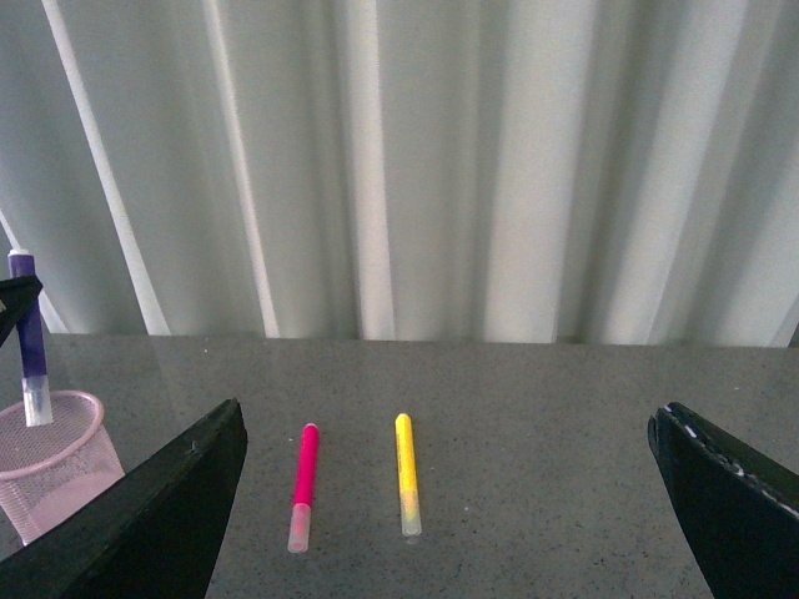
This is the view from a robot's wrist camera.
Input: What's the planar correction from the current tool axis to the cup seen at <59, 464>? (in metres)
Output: 0.239 metres to the left, then 0.191 metres down
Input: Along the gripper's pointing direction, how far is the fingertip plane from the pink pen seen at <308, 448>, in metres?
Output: 0.264 metres
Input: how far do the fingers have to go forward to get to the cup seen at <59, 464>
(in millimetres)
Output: 158 millimetres
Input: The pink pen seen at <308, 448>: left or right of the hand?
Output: Left
